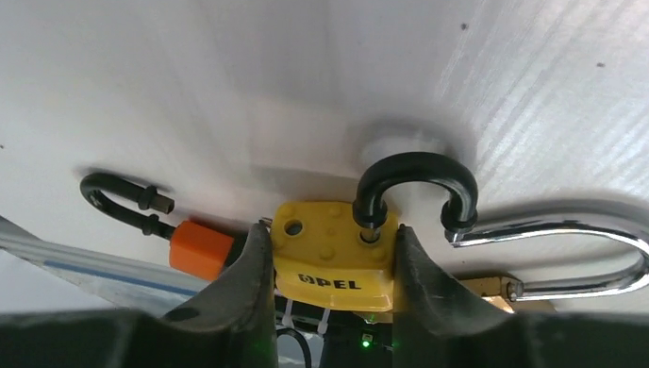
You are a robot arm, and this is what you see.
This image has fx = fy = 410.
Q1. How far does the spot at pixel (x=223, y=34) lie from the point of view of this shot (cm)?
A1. 9.2 cm.

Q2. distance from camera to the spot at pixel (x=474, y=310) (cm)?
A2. 7.1 cm.

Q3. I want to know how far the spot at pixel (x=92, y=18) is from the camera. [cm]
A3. 9.7 cm.

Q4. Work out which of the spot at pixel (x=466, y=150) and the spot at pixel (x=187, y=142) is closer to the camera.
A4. The spot at pixel (x=466, y=150).

